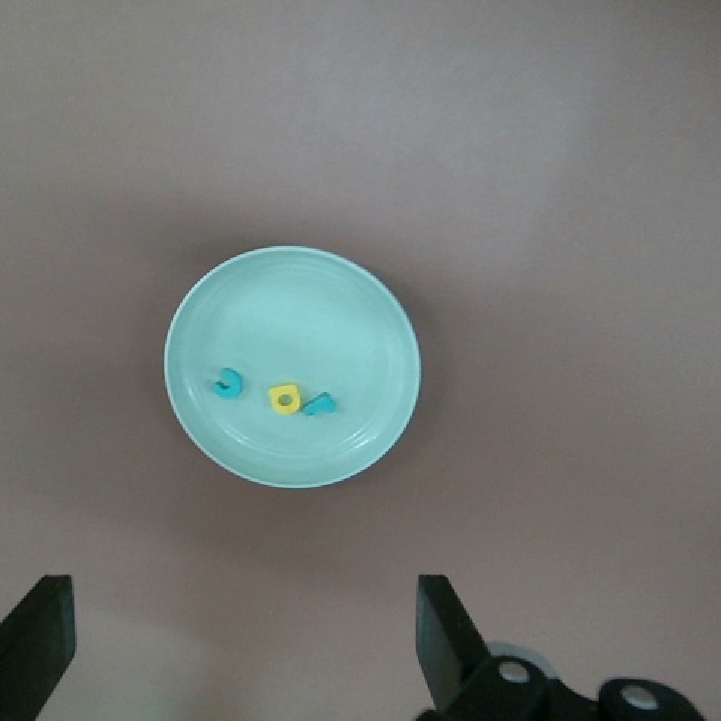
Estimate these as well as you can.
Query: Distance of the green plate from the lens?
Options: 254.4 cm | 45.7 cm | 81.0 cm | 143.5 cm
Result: 45.7 cm
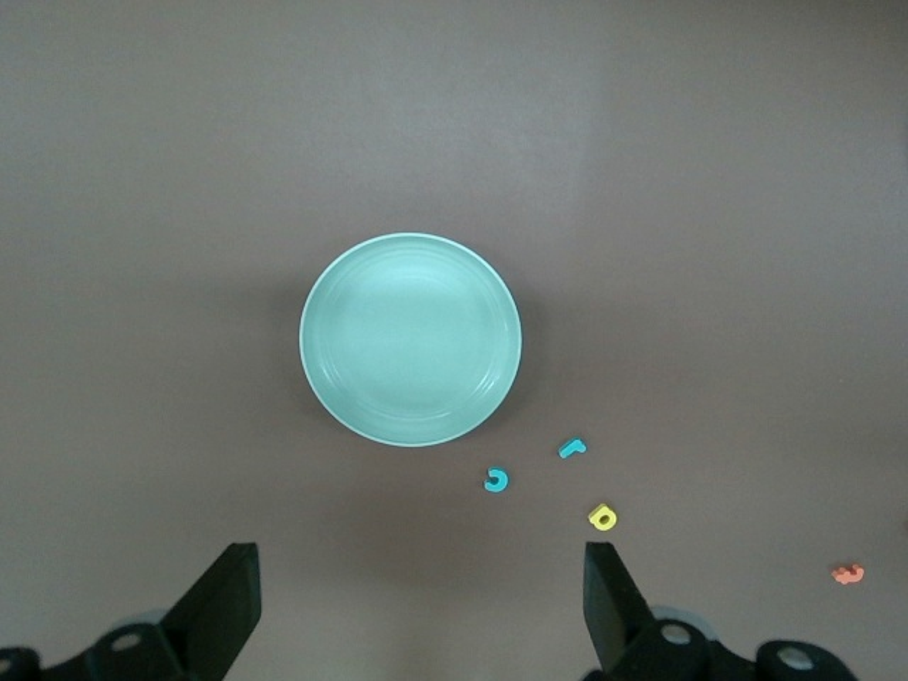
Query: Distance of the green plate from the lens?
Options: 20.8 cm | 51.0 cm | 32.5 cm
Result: 51.0 cm
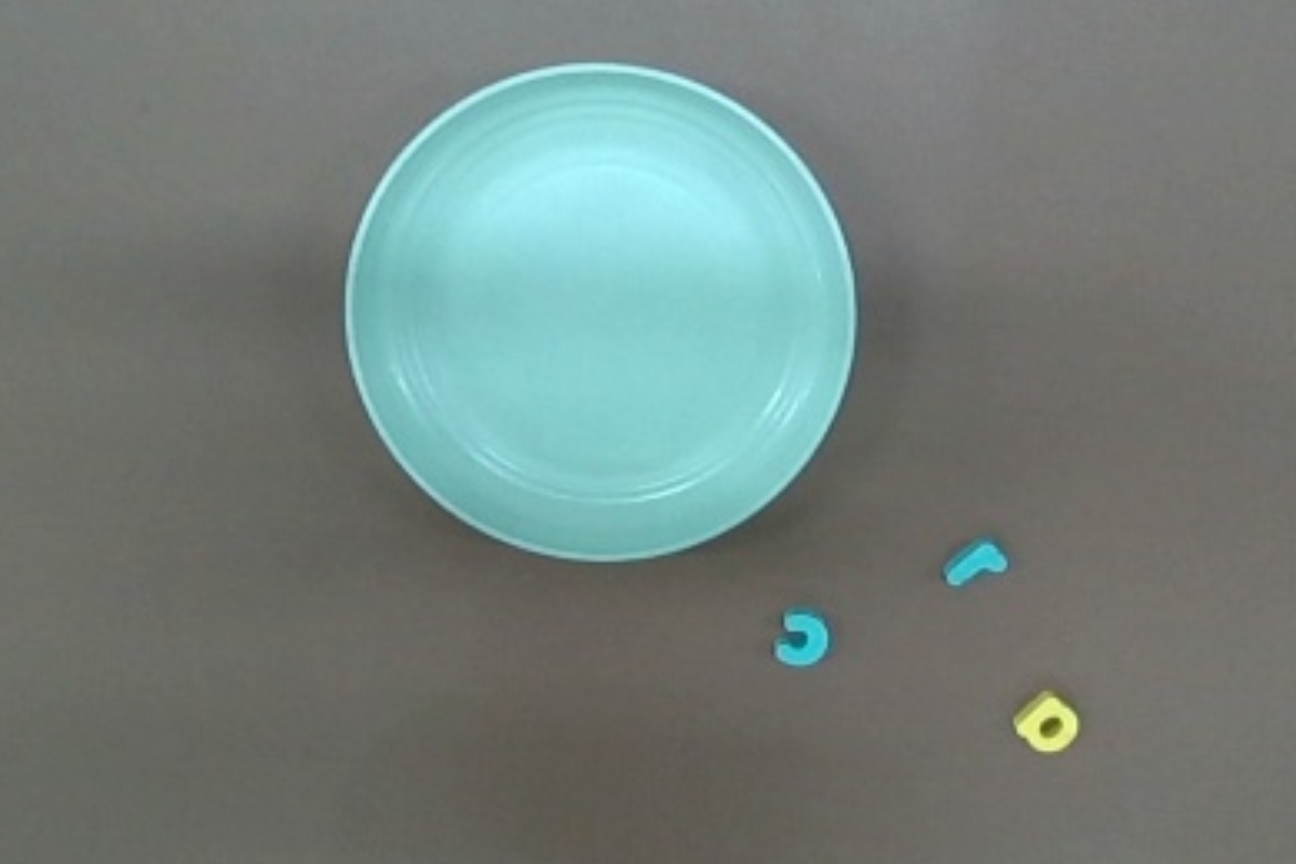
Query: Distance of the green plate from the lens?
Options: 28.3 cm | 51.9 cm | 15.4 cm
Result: 51.9 cm
